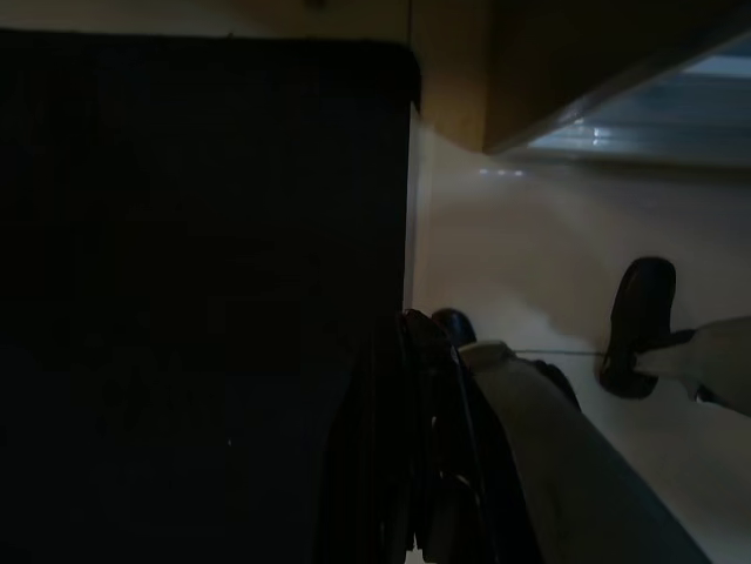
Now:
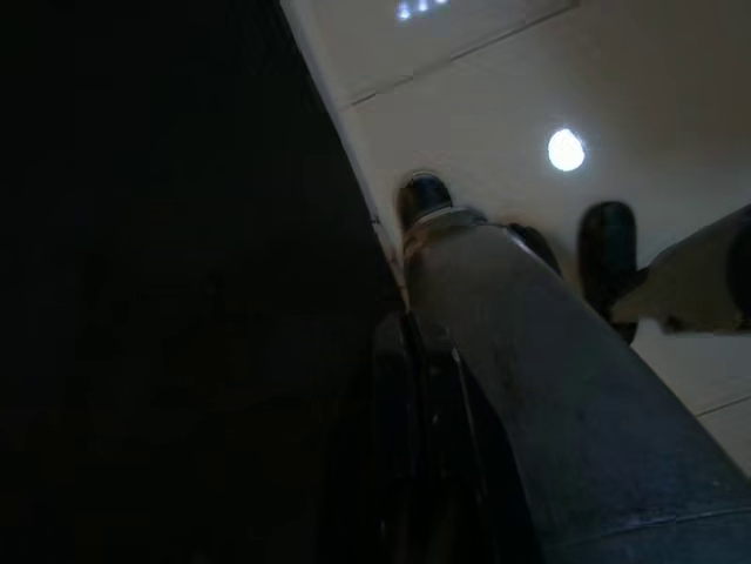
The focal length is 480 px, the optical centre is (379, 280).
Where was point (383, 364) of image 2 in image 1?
on the gripper
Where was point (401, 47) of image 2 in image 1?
[496, 288]
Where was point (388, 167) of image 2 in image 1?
hidden
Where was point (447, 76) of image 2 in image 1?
[523, 327]
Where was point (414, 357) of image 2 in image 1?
on the gripper
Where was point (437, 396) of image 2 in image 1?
on the gripper
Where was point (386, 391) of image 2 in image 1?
on the gripper
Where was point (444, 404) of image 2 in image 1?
on the gripper
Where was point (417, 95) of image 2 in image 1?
[491, 332]
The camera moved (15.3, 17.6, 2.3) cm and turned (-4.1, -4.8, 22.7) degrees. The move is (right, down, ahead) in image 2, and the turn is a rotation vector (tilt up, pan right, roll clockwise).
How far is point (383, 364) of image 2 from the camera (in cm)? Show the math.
In image 1: it moves with the camera, so can't triangulate
Depth ~ 8.0 cm
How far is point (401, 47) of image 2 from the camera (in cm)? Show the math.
In image 1: (496, 288)
Lens distortion: small
Corrected for the turn = (496, 288) rotated by (4.1, 4.8, -22.7) degrees = (526, 199)
Shift in y = 199 - 47 = 152 px
Pixels from centre = 199 - 280 = -81 px
Depth = (focal length * move down - pixels from centre * move ahead) / shift = (480 * 17.6 - (-81) * 2.3) / 152 = (8448 - (-186.3)) / 152 = 8634.3 / 152 = 56.8 cm
